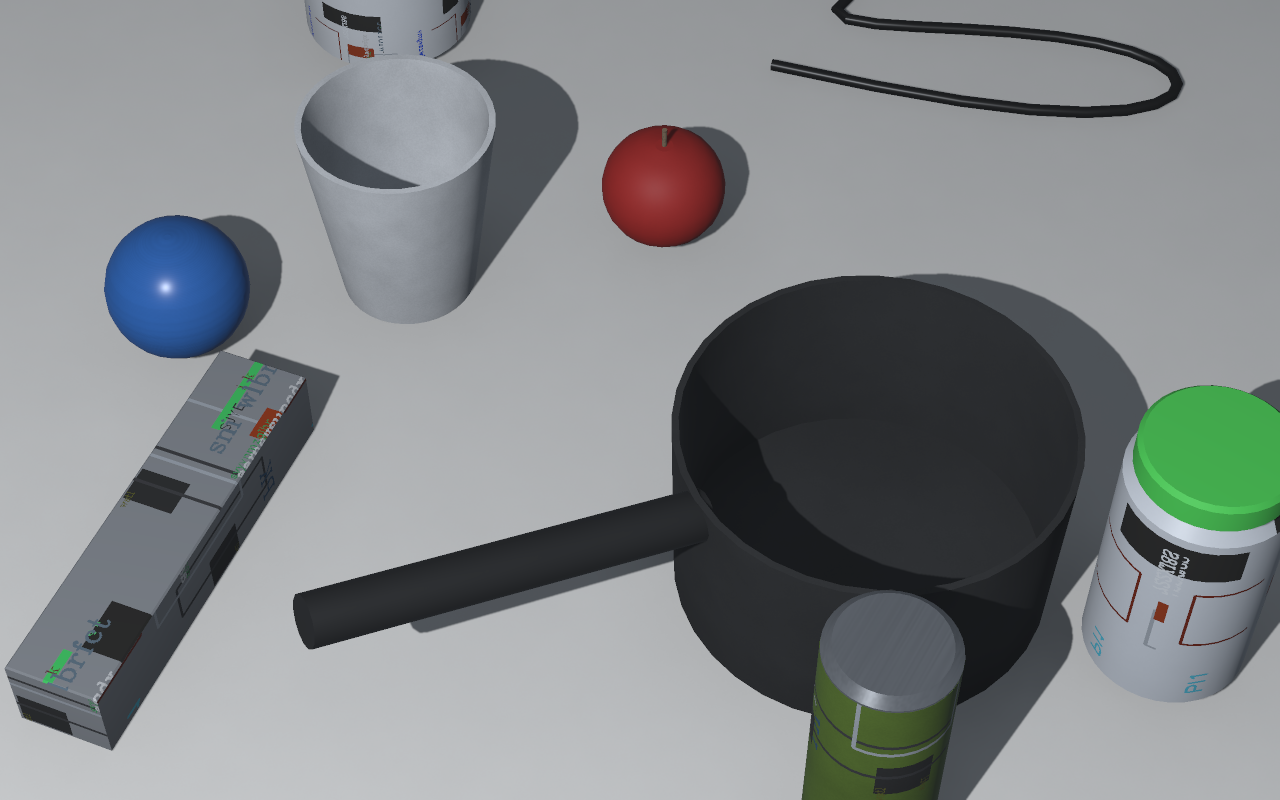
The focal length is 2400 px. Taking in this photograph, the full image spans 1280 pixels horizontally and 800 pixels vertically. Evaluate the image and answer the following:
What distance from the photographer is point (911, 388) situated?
42.66 inches

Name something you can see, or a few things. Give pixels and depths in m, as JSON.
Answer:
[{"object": "pot", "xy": [818, 481], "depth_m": 1.082}, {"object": "box", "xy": [161, 551], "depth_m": 1.011}]

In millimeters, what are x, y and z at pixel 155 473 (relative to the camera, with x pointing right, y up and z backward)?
(-210, -32, -1038)

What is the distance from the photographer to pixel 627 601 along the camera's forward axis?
104.4 centimetres

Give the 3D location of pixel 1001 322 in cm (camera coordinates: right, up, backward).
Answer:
(15.4, 3.3, -102.4)

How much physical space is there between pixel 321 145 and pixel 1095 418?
1.252 ft

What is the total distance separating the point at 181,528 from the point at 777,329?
10.65 inches

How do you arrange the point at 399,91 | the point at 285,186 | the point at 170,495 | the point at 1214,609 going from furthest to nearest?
the point at 285,186, the point at 399,91, the point at 170,495, the point at 1214,609

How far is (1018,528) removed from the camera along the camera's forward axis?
41.96 inches

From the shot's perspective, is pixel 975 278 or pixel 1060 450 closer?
pixel 1060 450

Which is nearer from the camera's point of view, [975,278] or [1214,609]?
[1214,609]

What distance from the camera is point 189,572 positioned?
1.015 m

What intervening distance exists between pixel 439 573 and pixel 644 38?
0.456 meters

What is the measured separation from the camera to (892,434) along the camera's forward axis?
1100mm

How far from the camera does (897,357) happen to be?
42.19 inches

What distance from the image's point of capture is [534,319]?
1149 millimetres

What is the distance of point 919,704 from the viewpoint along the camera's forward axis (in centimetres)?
85.6

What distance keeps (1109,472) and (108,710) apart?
455 millimetres
